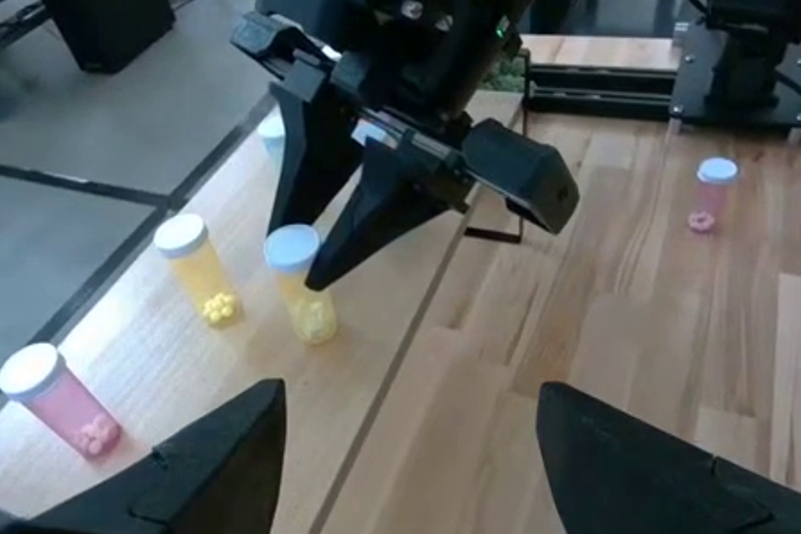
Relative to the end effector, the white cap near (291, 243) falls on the left.
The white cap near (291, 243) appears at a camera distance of 27 cm.
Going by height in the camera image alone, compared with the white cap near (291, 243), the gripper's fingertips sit lower.
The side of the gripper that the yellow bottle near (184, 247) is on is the left.
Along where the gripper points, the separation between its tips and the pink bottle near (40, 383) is 12 cm.
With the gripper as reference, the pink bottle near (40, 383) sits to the left.
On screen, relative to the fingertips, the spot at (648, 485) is lower.
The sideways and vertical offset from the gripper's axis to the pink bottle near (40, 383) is 15 cm left and 6 cm down.
